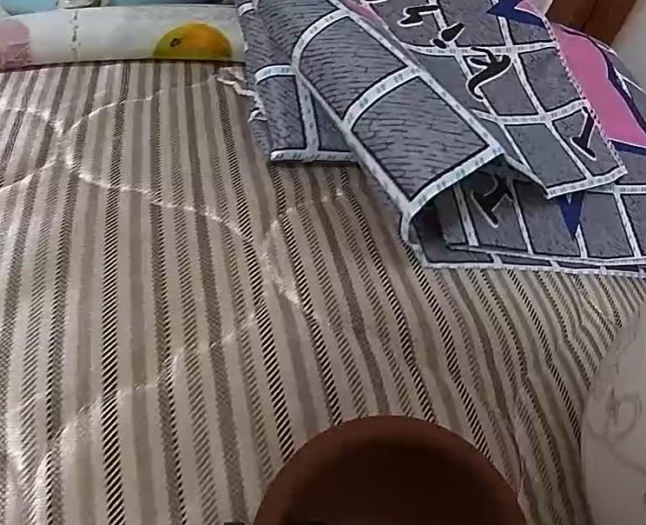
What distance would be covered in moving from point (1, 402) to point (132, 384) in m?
0.04

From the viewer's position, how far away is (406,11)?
9.88 inches

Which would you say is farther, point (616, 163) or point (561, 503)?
point (616, 163)

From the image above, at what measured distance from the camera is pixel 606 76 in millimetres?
289

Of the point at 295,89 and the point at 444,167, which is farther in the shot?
the point at 295,89

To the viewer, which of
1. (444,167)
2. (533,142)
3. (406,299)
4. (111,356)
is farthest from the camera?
(533,142)

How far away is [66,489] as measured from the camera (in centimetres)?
11.4

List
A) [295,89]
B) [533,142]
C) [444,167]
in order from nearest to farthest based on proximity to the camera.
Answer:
[444,167]
[295,89]
[533,142]

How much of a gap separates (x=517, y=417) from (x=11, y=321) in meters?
0.17

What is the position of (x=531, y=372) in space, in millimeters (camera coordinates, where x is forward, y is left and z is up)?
(189, -80, -38)

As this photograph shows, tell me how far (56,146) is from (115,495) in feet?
0.50

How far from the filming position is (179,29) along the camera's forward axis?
0.25 m

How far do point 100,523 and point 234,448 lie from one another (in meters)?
0.04

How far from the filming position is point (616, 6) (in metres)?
0.45

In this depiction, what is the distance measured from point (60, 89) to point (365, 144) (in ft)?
0.51

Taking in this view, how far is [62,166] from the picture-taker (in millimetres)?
195

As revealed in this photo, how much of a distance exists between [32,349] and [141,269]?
0.148 feet

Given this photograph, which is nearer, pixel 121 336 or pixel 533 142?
pixel 121 336

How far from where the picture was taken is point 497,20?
0.867 feet

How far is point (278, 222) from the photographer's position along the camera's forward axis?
0.660 feet

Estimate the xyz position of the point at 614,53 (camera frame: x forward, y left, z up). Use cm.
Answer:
(33.5, -21.4, 16.9)

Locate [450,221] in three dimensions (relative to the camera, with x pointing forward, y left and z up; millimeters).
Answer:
(211, -51, 18)

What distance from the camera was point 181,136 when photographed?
0.732 feet
